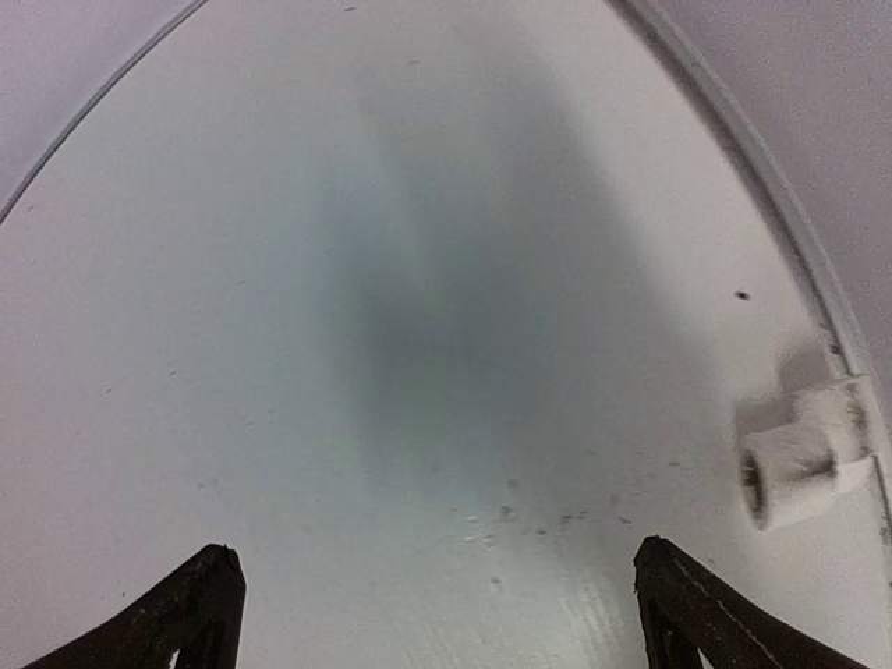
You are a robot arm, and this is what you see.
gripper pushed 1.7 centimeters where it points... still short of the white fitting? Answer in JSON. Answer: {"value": true}
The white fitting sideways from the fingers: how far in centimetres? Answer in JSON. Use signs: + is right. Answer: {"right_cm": 13.1}
